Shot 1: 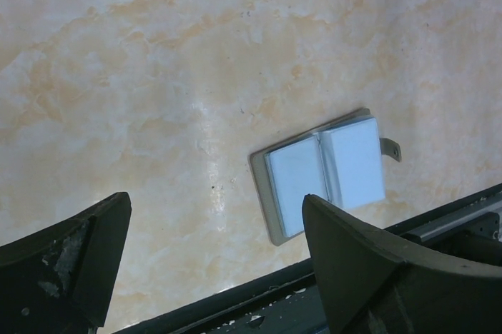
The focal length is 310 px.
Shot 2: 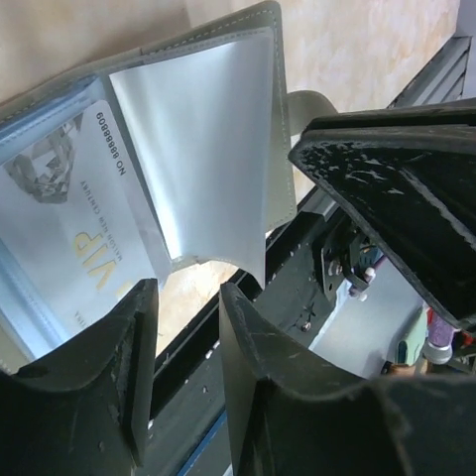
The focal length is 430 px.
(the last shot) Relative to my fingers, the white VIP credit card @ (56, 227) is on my left.
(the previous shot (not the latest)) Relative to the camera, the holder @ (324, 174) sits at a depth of 13 inches.
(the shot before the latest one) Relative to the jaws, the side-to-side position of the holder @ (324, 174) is 5 inches right.
